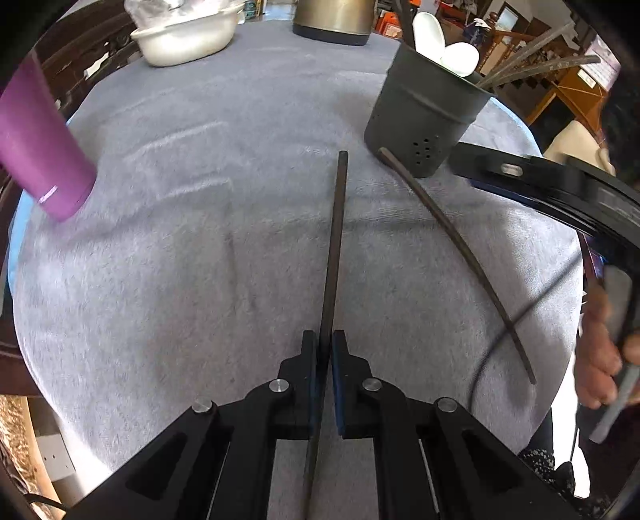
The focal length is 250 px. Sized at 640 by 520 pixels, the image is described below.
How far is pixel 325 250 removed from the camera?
145mm

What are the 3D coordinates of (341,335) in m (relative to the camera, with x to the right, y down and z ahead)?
(0.011, 0.029, 0.111)

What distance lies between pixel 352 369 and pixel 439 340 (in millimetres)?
83

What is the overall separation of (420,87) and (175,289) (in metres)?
0.192

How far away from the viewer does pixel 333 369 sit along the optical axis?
92 mm

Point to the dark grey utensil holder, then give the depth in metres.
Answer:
[423,116], 0.128 metres

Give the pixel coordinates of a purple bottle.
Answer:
(36, 147)

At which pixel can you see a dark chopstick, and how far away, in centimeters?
[335, 239], 14.8 centimeters

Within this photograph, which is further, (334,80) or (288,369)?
(334,80)

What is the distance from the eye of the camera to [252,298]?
0.423 ft

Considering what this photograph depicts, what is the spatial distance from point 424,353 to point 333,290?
6.8cm

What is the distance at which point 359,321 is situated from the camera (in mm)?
135

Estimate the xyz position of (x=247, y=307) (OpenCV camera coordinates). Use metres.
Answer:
(-0.039, 0.018, 0.127)

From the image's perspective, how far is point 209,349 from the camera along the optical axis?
4.56 inches

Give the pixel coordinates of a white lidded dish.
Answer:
[184, 31]

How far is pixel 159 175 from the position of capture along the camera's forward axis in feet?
0.474

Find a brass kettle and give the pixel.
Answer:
(331, 15)

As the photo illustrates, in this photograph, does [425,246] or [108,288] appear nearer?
[108,288]

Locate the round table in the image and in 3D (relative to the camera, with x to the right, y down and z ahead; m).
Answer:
(180, 239), at (-0.085, -0.021, 0.132)

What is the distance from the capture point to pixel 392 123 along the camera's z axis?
0.148m

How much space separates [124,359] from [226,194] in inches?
4.83

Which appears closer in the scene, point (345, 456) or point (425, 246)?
point (345, 456)

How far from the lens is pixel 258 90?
0.644 ft
